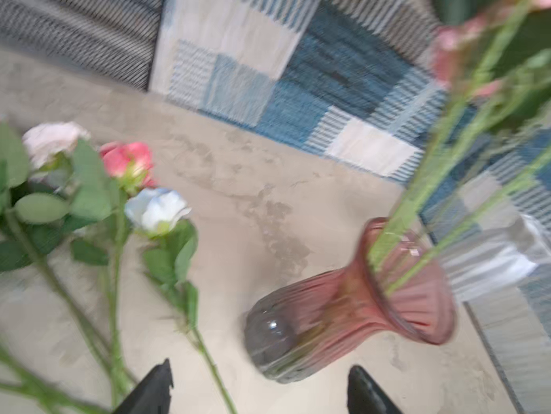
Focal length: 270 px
**Question:** If this shot were displayed unmirrored, unlike a selfie preview, is the vase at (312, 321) on the left or right of the white rose at (154, 210)?
**Answer:** Right.

**Question:** If the robot turned its wrist camera as little as possible so that the white rose at (154, 210) ended up dead centre, would it turn left or right?
**Answer:** Left.

